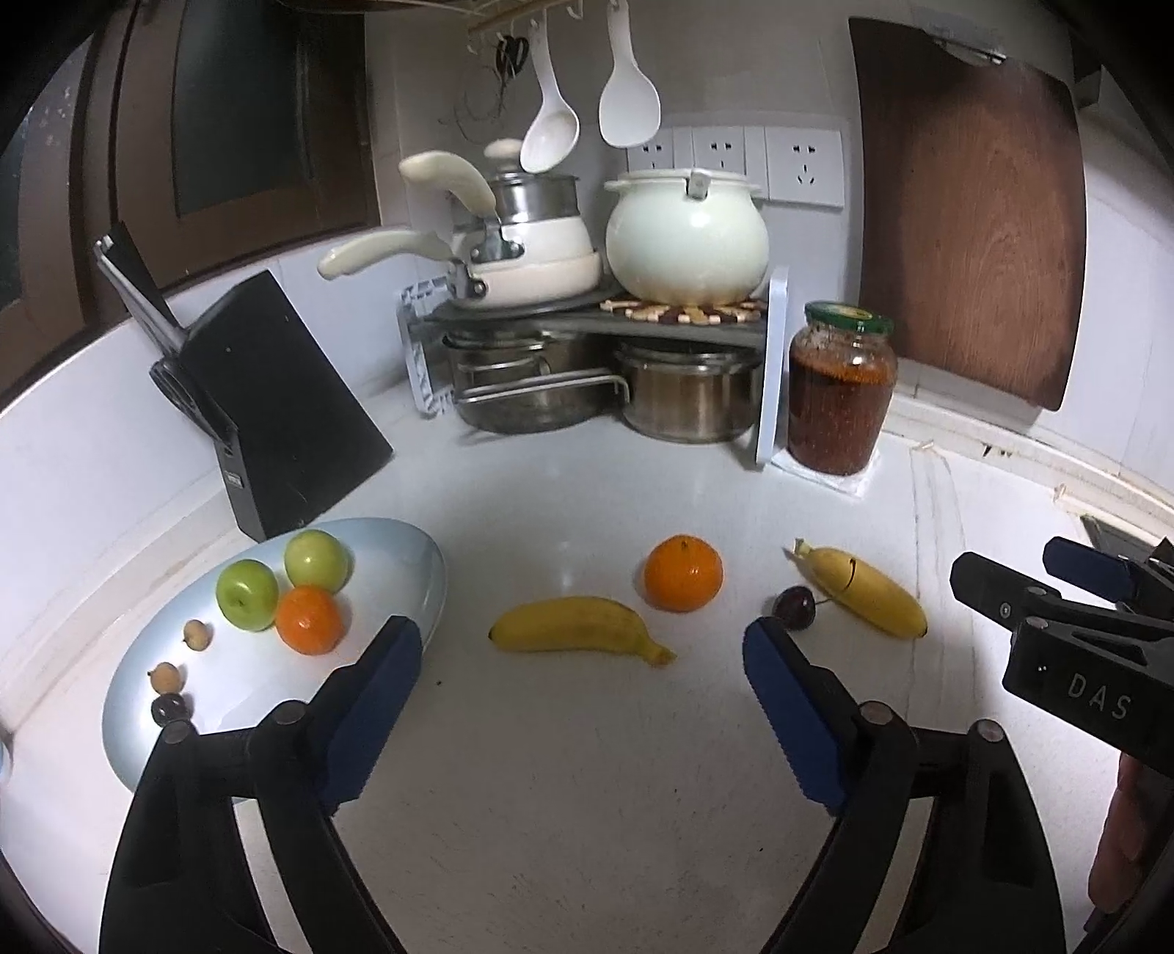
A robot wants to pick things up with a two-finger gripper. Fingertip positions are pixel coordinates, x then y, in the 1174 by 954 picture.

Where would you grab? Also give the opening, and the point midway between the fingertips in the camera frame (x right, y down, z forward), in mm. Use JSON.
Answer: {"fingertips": [[549, 682], [562, 593]], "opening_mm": 66, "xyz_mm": [-14, 78, 252]}

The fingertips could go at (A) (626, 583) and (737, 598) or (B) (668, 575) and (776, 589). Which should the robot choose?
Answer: A

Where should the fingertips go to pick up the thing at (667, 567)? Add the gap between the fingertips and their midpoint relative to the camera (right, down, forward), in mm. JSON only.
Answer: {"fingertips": [[612, 580], [753, 594]], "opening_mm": 89, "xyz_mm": [62, 55, 270]}

